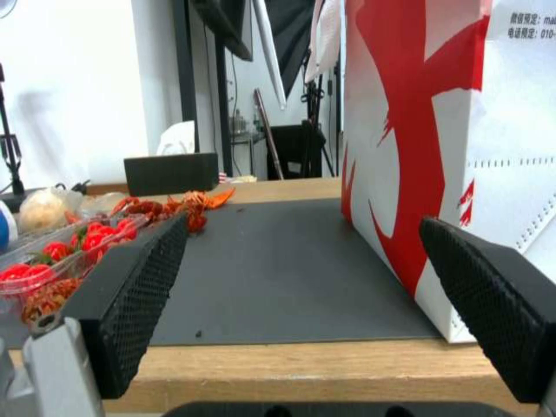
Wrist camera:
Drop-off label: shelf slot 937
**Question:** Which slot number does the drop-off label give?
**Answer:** Slot 937

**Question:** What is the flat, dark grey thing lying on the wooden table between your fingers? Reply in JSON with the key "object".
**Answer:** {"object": "mat"}

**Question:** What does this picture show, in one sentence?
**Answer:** It shows a gripper's view of a wooden table with a dark mat, red items in clear containers on the left and a large red and white package on the right.

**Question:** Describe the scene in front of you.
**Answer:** My two black textured gripper fingers frame a wooden table with a dark grey mat on it. On the left are clear plastic containers holding bright red items, with some orange-red crayfish-like objects and a black box behind them, and on the right stands a large white paper bag or box with a bold red design and printed Chinese text. In the background there are white walls, stands and what looks like photography lighting gear.

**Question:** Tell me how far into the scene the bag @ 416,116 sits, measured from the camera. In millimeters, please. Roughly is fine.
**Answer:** 203 mm

